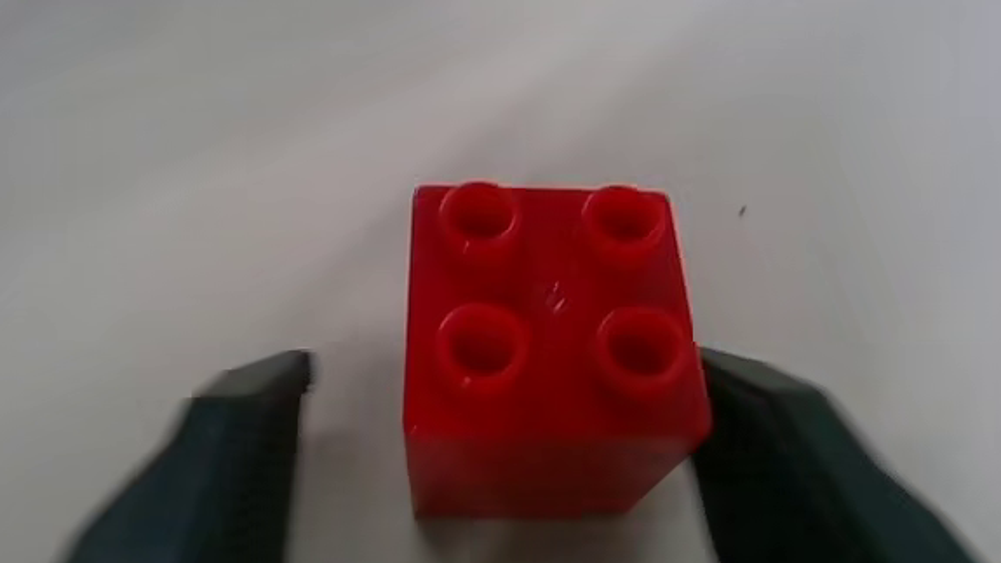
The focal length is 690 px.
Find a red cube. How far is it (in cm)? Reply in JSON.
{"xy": [557, 391], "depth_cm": 7.5}
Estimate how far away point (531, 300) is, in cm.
8.1
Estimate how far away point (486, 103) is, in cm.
14.7
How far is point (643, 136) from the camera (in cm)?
14.3
